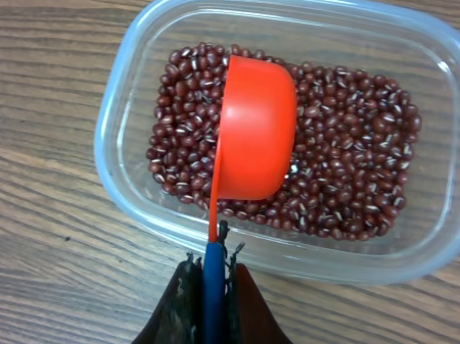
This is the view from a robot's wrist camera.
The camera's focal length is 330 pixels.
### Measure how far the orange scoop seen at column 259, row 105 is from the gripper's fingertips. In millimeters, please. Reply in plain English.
63 millimetres from the fingertips.

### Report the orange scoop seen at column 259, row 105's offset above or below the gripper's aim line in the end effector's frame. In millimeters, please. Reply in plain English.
The gripper should go 38 millimetres up.

